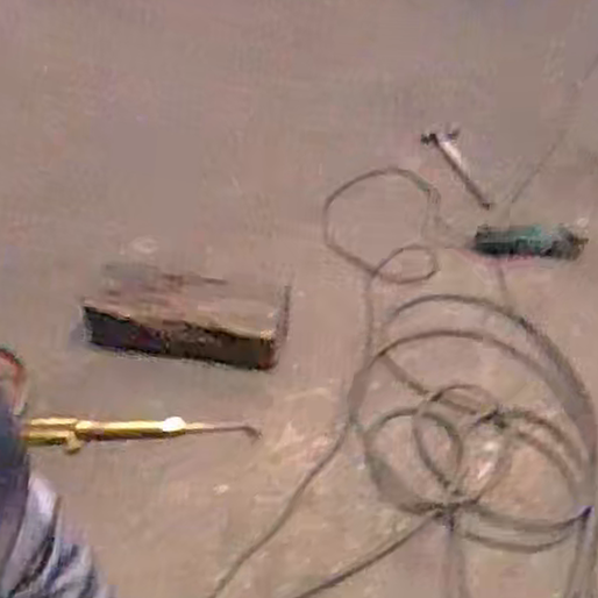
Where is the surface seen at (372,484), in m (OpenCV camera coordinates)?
(0.141, 0.351, 1.569)

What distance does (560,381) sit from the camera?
1.769 metres

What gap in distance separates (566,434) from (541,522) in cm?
24.2

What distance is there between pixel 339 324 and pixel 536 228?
549 mm

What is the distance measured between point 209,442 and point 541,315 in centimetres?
80.9

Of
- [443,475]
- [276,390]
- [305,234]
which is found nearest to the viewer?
[443,475]

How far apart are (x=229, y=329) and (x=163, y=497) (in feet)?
1.147

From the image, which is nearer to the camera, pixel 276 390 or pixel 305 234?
pixel 276 390

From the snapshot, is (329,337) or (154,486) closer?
(154,486)

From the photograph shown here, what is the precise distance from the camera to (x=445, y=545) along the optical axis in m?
1.488

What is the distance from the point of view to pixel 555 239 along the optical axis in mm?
1971

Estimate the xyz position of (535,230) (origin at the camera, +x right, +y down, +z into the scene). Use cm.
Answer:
(57.1, -16.2, 198.4)

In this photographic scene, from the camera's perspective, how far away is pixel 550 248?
1.976 meters

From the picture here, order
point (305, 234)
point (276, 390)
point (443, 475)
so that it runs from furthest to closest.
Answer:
point (305, 234) → point (276, 390) → point (443, 475)

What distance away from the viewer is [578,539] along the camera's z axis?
147.2 cm

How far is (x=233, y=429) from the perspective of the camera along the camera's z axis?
167.5 cm

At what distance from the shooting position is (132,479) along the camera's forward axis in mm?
1602

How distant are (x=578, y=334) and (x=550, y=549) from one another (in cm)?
60.2

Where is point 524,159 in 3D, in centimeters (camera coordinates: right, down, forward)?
(61.0, -37.3, 223.2)

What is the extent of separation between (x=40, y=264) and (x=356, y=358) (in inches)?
26.74

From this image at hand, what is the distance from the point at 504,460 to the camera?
1.592 m

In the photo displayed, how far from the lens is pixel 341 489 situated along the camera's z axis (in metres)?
1.571
